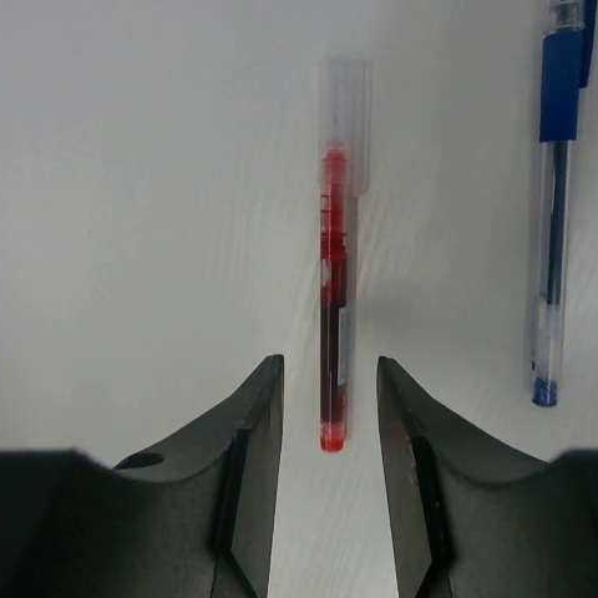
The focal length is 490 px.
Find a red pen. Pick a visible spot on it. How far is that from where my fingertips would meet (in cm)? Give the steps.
Where the fingertips would meet: at (330, 368), depth ~ 14.9 cm
Red pen: at (346, 77), depth ~ 16.3 cm
Forward = object depth - fingertip depth = 16.3 - 14.9 = 1.4 cm
Right of the fingertips ~ 0.5 cm
Down from the fingertips ~ -9.5 cm
Total distance = sqrt(forward**2 + right**2 + down**2) = sqrt(1.4**2 + 0.5**2 + (-9.5)**2) = 9.6 cm
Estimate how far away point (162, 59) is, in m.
0.18
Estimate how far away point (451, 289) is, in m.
0.17
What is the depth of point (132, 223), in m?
0.20
